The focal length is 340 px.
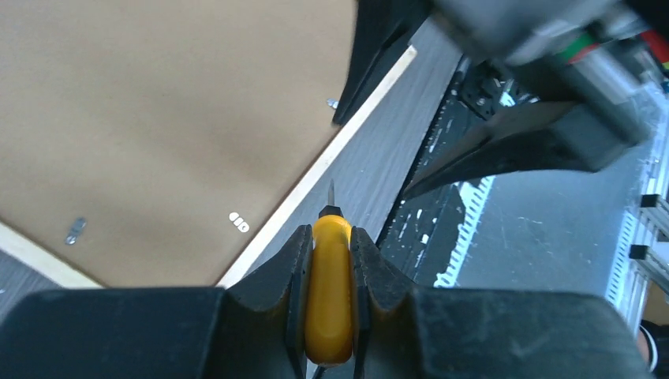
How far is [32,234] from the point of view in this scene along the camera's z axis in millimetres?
276

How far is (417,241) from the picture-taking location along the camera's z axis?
44.1 cm

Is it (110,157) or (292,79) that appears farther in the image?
(292,79)

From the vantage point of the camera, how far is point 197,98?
1.111ft

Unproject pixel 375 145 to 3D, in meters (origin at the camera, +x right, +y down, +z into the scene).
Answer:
(0.051, -0.057, 0.425)

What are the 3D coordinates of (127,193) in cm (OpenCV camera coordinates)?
(-18.7, 0.1, 30.7)

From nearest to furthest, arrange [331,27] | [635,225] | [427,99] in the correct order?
1. [331,27]
2. [427,99]
3. [635,225]

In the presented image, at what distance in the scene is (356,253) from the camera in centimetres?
10.7

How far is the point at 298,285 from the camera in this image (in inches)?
3.56

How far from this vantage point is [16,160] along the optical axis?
27.4 cm

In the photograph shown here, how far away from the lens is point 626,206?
0.657 meters

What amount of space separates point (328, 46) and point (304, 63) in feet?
0.134

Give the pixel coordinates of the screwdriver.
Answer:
(330,308)

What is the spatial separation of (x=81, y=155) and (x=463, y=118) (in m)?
0.458

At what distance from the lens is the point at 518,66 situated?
120 mm

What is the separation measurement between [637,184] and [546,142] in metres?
0.783

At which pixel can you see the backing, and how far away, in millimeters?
(158, 118), 322 millimeters

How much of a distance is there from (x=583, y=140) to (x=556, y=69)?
0.079ft

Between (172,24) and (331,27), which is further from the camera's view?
(331,27)
